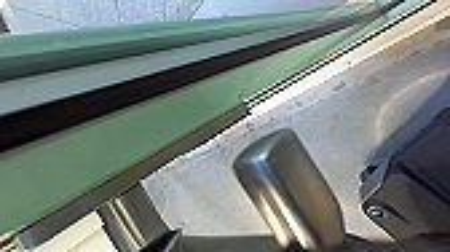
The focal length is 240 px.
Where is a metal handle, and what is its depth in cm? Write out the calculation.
Position in the image: (290, 178)
Opposite edges: (261, 216), (322, 177)
Apparent size = sqrt((322 - 261)^2 + (216 - 177)^2) = 72 px
Actual size: about 4.6 cm
Depth = focal length * actual size / apparent size = 240 * 4.6 / 72 = 15.3 cm
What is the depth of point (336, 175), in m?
1.201
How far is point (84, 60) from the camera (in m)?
0.155
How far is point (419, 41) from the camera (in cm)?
79.1
